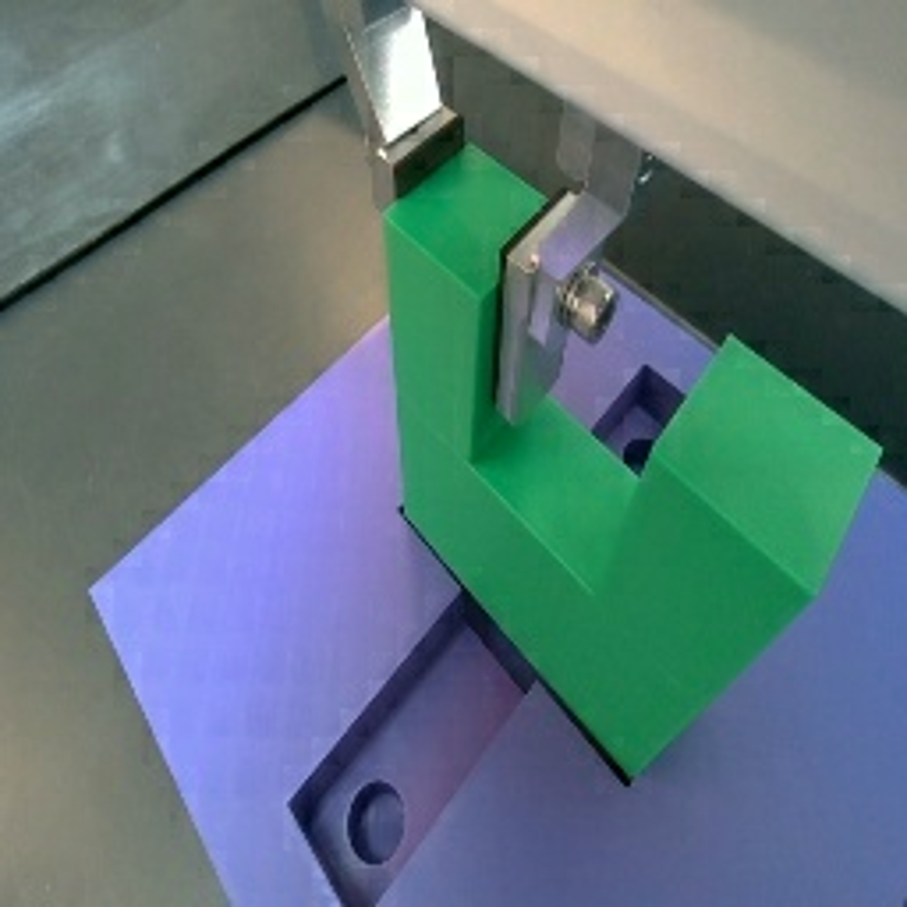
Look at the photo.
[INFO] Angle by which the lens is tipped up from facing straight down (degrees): 35 deg
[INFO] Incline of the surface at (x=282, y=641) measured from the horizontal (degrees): 2 deg
